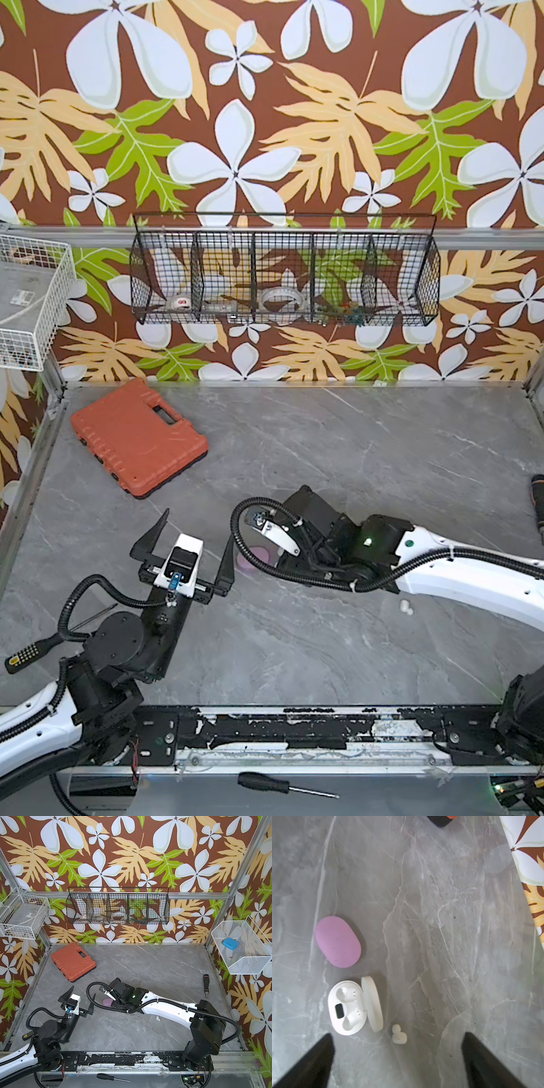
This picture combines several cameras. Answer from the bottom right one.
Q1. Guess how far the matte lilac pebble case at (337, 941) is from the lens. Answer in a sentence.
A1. In camera coordinates, the matte lilac pebble case at (337, 941) has a depth of 17.5 centimeters.

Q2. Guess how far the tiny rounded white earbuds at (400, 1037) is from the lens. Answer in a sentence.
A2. In camera coordinates, the tiny rounded white earbuds at (400, 1037) has a depth of 21.7 centimeters.

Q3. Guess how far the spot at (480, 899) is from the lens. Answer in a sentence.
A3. In camera coordinates, the spot at (480, 899) has a depth of 34.4 centimeters.

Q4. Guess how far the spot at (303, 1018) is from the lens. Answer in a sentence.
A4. In camera coordinates, the spot at (303, 1018) has a depth of 17.5 centimeters.

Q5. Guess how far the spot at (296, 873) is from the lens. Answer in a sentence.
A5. In camera coordinates, the spot at (296, 873) has a depth of 18.2 centimeters.

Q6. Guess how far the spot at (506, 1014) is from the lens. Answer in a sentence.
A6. In camera coordinates, the spot at (506, 1014) has a depth of 35.6 centimeters.

